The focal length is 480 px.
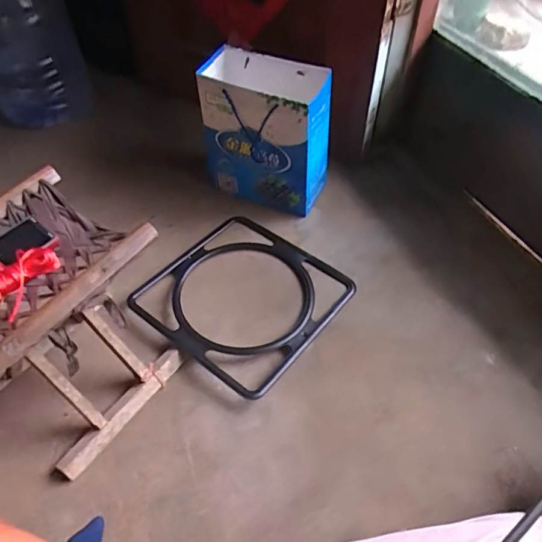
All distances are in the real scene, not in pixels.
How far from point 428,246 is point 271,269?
0.327 meters

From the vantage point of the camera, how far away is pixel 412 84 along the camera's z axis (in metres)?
1.011

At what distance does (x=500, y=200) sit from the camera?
99.5 centimetres

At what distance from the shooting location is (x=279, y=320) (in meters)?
0.903

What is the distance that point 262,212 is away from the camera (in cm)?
109.6

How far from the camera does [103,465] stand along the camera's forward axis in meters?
0.740

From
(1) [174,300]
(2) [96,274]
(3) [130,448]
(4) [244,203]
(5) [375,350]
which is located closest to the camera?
(2) [96,274]

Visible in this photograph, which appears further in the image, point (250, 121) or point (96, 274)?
point (250, 121)

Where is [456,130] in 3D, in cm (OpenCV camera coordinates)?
(38.5, -29.1, 99.9)

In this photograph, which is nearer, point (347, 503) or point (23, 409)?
point (347, 503)

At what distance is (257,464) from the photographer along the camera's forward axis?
0.743m

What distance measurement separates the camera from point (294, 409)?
2.589 feet

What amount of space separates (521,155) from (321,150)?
1.291ft

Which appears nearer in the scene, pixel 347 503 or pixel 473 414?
pixel 347 503

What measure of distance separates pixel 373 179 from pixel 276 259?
304mm

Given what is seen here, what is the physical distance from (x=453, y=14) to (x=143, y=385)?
4.718ft

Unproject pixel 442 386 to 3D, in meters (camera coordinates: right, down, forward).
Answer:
(0.293, 0.197, 0.822)

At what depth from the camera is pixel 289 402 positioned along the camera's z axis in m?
0.797

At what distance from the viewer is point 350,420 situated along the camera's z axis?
78.4cm

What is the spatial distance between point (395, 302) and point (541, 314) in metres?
0.260

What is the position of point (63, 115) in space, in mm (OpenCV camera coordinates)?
(-586, -438, 1357)

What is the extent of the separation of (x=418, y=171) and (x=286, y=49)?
38.9 cm

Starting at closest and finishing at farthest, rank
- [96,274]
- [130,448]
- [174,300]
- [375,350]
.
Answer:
1. [96,274]
2. [130,448]
3. [375,350]
4. [174,300]
